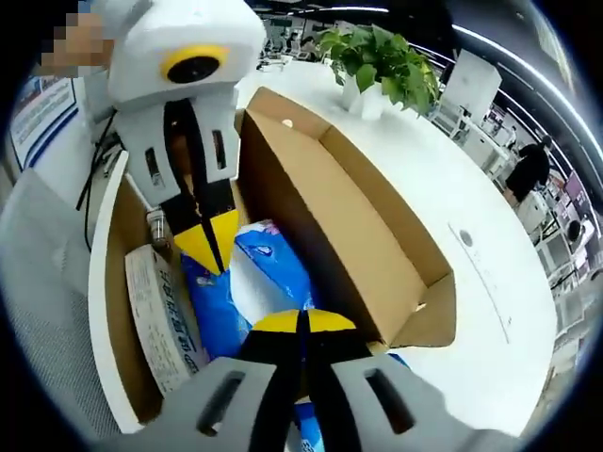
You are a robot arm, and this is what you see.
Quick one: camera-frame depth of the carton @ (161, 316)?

The carton @ (161, 316) sits about 96 mm away.

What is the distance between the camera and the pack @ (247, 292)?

Estimated at 131 mm.

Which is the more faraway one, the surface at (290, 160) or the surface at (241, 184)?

The surface at (241, 184) is deeper.

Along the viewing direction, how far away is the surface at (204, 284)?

Estimated at 127 mm.

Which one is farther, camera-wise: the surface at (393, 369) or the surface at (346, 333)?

It's the surface at (346, 333).

